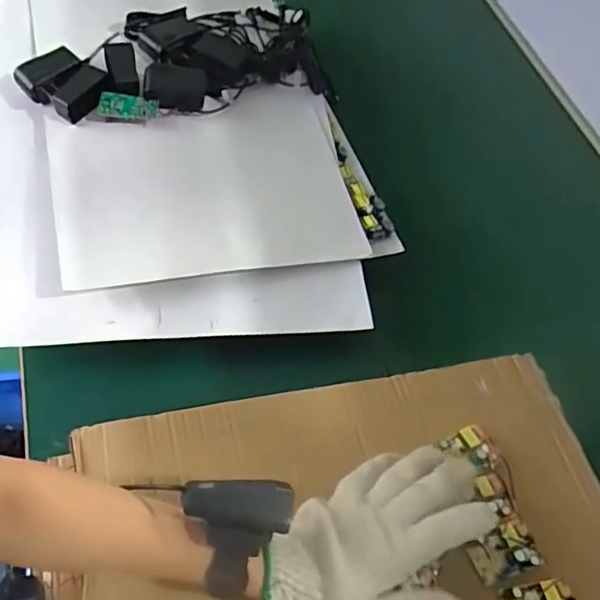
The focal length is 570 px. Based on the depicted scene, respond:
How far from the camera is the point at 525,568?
0.45m

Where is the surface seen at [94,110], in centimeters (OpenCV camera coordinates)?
(-23.7, -21.6, 63.5)

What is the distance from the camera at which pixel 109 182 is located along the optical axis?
610mm

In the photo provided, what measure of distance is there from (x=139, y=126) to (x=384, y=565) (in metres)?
0.52

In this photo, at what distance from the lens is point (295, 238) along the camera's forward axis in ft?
2.05

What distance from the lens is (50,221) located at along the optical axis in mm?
573

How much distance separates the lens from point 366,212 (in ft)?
2.27

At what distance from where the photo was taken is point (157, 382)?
613 millimetres

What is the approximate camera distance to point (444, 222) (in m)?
1.06

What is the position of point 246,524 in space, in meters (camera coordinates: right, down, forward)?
(-0.036, 0.145, 0.360)

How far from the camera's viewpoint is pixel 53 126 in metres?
0.64

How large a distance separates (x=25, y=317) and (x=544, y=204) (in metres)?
0.86

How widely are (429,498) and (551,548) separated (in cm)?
12.8

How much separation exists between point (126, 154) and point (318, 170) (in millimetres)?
215

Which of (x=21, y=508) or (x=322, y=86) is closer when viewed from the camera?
(x=21, y=508)

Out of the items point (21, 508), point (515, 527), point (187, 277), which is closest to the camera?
point (21, 508)

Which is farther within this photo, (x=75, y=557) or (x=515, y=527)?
(x=515, y=527)

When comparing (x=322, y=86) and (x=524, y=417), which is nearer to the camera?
(x=524, y=417)

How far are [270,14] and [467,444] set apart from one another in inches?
25.06

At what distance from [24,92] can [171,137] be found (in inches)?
7.14

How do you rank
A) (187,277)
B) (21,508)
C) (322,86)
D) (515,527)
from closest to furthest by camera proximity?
(21,508) → (515,527) → (187,277) → (322,86)

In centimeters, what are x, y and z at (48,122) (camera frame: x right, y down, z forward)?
(-29.5, -20.7, 63.9)

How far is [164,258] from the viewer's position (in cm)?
58.4
